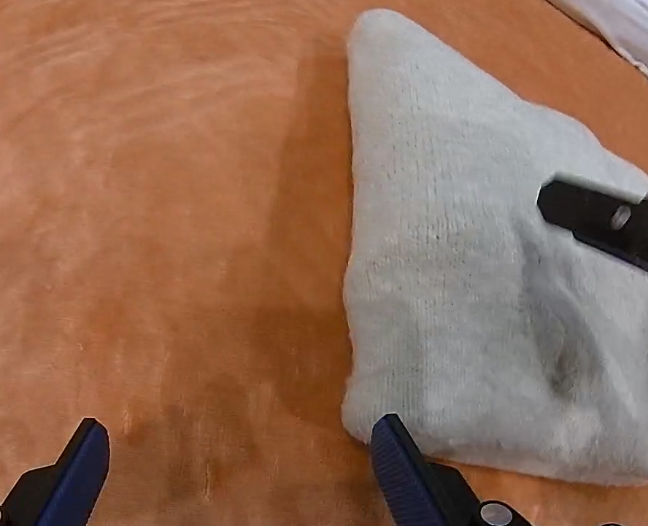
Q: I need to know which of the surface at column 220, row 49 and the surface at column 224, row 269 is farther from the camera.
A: the surface at column 220, row 49
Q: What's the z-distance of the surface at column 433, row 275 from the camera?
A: approximately 176 millimeters
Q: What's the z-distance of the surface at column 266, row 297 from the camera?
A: approximately 194 millimeters
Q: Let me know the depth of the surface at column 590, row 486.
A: approximately 220 millimeters
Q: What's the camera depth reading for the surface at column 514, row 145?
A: approximately 213 millimeters
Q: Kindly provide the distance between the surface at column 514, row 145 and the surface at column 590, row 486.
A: approximately 205 millimeters
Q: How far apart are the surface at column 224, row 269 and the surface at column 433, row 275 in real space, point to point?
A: approximately 89 millimeters
